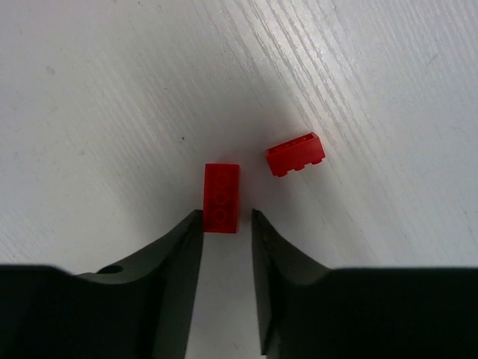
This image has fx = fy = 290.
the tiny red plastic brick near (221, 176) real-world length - 3.2 centimeters
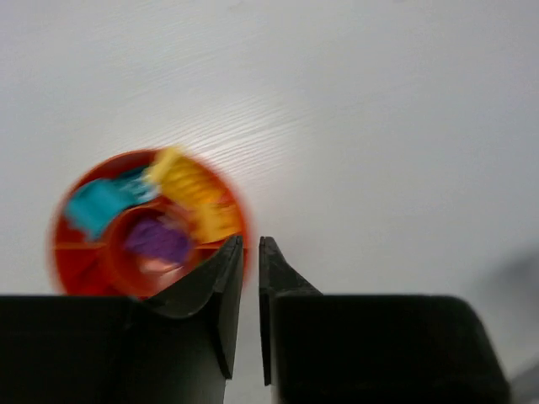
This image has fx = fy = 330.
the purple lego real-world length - 4.7 centimeters
